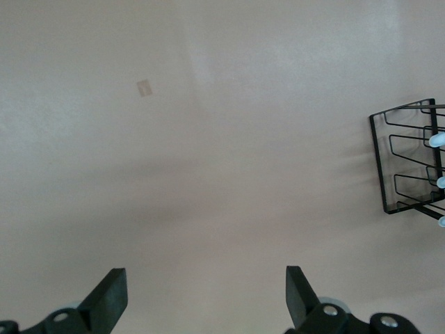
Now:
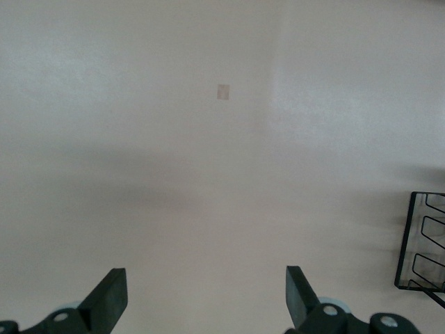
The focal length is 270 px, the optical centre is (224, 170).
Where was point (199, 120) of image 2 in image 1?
[133, 124]
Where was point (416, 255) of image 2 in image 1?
[395, 176]
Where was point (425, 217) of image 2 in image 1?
[390, 136]
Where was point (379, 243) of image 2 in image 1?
[355, 178]
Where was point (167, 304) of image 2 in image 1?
[176, 305]
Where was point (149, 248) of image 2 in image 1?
[138, 260]
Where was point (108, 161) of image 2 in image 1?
[66, 195]
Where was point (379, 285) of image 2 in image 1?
[370, 217]
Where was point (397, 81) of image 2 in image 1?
[312, 9]
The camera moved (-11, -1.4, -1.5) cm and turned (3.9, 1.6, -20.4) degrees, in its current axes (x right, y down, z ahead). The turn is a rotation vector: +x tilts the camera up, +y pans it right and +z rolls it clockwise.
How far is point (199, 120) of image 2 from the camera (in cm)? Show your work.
Same point in image 1: (133, 124)
Lens distortion: small
With the camera's turn undone = (133, 124) rotated by (-3.9, -1.6, 20.4) degrees = (144, 112)
Shift in x = 144 - 199 = -55 px
Pixels from centre = 144 - 224 = -80 px
Depth = (focal length * move right - pixels from centre * move ahead) / shift = (270 * (-11) - (-80) * (-1.5)) / (-55) = (-2970 - 120) / (-55) = -3090 / (-55) = 56.2 cm
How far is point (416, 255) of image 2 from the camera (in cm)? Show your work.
Same point in image 1: (395, 176)
Lens distortion: small
With the camera's turn undone = (395, 176) rotated by (-3.9, -1.6, 20.4) degrees = (371, 252)
Shift in x = 371 - 416 = -45 px
Pixels from centre = 371 - 224 = 147 px
Depth = (focal length * move right - pixels from centre * move ahead) / shift = (270 * (-11) - 147 * (-1.5)) / (-45) = (-2970 - (-220.5)) / (-45) = -2749.5 / (-45) = 61.1 cm
